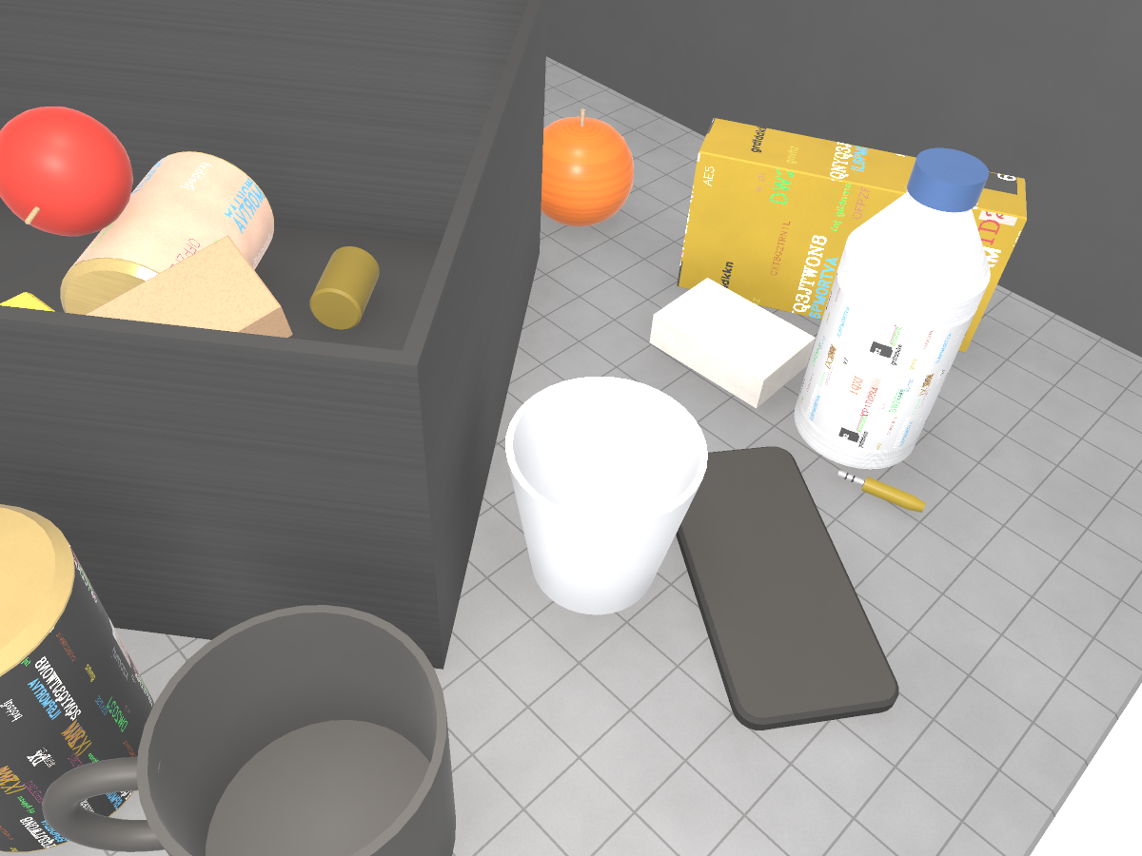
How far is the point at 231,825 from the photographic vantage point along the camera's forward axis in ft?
1.124

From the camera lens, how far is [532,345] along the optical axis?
0.542 metres

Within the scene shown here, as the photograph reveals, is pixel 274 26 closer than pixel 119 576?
No

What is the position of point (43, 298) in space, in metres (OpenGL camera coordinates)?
(-0.303, 0.075, -0.544)

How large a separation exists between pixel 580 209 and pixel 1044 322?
0.294 metres

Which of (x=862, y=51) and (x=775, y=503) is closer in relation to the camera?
(x=775, y=503)

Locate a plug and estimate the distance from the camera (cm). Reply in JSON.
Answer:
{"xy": [885, 492], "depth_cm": 46.8}

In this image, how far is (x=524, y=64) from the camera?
43.1 centimetres

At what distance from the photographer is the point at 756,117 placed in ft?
2.951

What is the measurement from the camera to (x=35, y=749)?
29.6 cm

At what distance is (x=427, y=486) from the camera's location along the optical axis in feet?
1.024

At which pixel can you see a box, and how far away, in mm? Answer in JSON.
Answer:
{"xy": [731, 341], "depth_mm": 518}

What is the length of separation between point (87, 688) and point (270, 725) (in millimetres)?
73

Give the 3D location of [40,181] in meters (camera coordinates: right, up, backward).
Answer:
(-0.246, 0.114, -0.439)

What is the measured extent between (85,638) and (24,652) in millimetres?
26

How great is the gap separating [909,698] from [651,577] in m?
0.118

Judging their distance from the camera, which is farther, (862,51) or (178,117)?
(862,51)

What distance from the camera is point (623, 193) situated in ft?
1.972

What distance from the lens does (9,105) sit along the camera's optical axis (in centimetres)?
56.4
